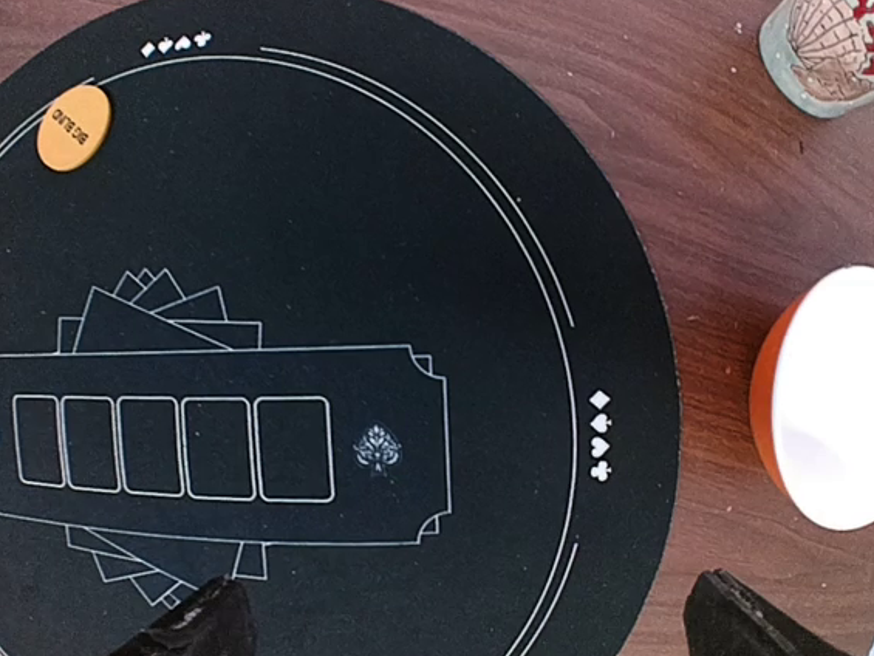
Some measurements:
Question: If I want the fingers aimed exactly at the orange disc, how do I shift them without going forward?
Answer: left 203 mm, then up 103 mm

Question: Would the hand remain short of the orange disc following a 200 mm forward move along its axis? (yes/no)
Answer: no

